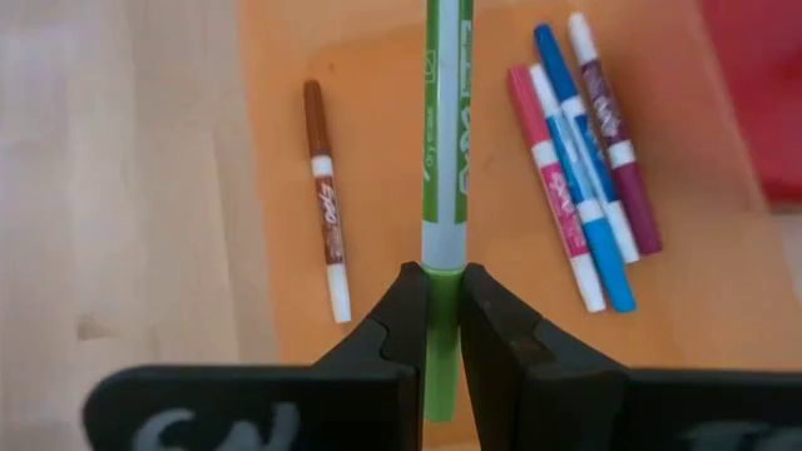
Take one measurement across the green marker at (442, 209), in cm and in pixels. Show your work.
Real size ≈ 1.0 cm
Endpoints: (424, 209), (467, 210)
Size in pixels = √((467 - 424)² + (210 - 209)²) = 43 px
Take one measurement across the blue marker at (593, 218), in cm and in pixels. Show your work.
Real size ≈ 13.4 cm
Endpoints: (540, 65), (626, 311)
Size in pixels = √((626 - 540)² + (311 - 65)²) = 261 px
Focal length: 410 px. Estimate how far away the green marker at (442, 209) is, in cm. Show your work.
Distance = focal length · real size / size in pixels = 410 · 1.0 / 43 = 9.5 cm
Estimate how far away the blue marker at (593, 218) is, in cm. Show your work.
Distance = focal length · real size / size in pixels = 410 · 13.4 / 261 = 21.0 cm
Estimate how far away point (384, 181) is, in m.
0.23
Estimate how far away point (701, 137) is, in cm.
17.6
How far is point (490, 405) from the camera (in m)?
0.07
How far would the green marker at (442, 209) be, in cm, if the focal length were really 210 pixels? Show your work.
Distance = focal length · real size / size in pixels = 210 · 1.0 / 43 = 4.9 cm
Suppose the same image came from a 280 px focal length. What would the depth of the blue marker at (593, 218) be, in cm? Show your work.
Distance = focal length · real size / size in pixels = 280 · 13.4 / 261 = 14.4 cm
